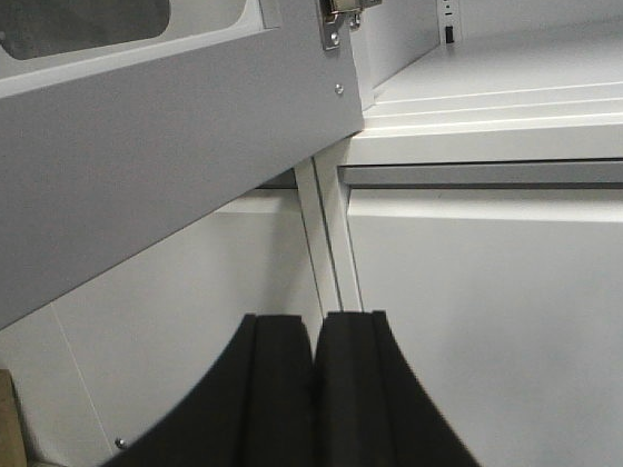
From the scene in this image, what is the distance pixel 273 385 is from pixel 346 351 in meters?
0.015

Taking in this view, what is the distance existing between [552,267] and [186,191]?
272mm

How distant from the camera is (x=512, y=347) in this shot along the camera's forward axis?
1.483ft

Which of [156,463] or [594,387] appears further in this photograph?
[594,387]

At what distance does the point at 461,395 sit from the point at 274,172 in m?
0.278

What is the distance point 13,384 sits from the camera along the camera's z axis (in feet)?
3.071

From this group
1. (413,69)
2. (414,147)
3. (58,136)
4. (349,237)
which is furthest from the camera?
(413,69)

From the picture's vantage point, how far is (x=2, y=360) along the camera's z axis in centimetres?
92.1

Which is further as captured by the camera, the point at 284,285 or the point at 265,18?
the point at 284,285

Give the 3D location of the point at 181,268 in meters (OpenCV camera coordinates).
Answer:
(-0.143, 0.038, 0.609)

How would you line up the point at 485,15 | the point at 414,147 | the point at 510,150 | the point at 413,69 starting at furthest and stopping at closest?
the point at 485,15 → the point at 413,69 → the point at 414,147 → the point at 510,150

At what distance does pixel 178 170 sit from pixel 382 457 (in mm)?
240

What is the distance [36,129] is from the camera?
233 millimetres

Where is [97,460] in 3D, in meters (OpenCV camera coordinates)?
(-0.345, 0.366, 0.912)

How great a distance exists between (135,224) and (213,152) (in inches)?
2.52

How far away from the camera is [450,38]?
0.790 m

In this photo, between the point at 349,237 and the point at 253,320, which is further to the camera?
the point at 349,237

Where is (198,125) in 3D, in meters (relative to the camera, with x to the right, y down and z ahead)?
(-0.062, -0.060, 0.303)

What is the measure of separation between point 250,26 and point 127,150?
0.136 m

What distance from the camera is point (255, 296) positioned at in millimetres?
572

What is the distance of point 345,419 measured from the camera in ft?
0.277

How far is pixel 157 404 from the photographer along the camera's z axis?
753 mm

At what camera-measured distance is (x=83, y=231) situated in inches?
10.03
